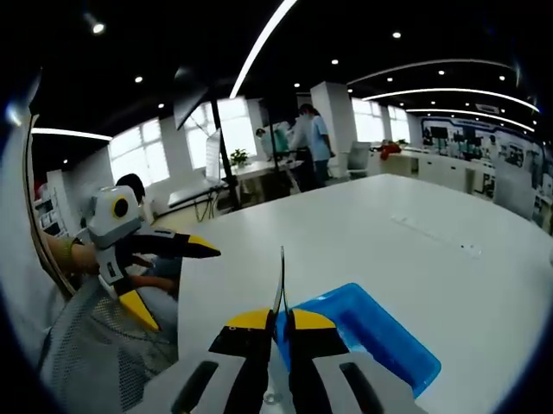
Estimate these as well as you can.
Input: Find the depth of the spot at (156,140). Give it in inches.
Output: 125.5
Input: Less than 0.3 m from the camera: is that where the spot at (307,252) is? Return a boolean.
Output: false
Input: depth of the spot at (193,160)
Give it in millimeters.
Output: 3677
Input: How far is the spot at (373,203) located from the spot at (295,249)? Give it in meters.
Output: 0.358
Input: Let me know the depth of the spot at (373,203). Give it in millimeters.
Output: 570
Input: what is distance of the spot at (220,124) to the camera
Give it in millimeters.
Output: 762
